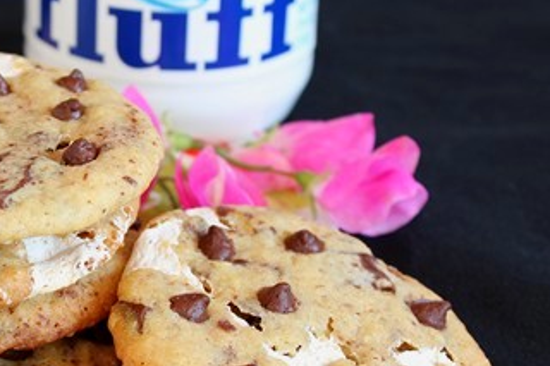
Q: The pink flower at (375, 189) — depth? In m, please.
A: The camera is 0.506 meters from the pink flower at (375, 189).
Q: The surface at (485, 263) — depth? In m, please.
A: The camera is 0.515 meters from the surface at (485, 263).
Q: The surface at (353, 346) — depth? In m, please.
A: The camera is 0.435 meters from the surface at (353, 346).
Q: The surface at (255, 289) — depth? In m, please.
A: The camera is 0.445 meters from the surface at (255, 289).
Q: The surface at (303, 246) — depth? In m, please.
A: The camera is 0.459 meters from the surface at (303, 246).
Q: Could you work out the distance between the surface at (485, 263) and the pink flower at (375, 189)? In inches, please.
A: Around 1.3 inches, point to point.
